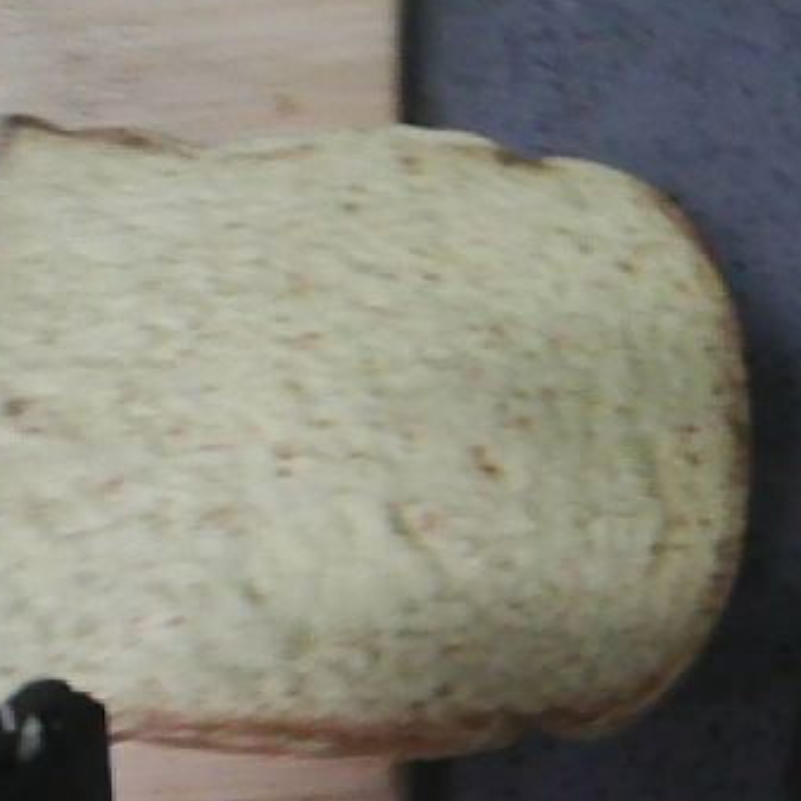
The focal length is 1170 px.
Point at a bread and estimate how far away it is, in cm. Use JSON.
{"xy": [345, 452], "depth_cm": 20.9}
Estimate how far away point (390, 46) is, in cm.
24.4
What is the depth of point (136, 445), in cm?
21.2
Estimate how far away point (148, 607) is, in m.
0.204
